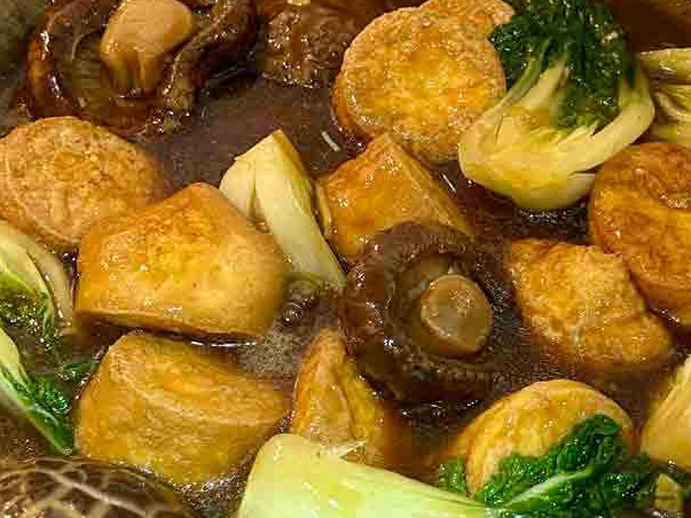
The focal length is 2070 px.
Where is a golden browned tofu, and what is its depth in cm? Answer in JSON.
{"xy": [173, 409], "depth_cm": 49.5}
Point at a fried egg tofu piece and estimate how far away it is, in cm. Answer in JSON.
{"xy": [182, 268], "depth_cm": 51.8}
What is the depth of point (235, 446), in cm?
49.7
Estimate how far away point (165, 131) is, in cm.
58.0
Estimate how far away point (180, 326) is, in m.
0.52
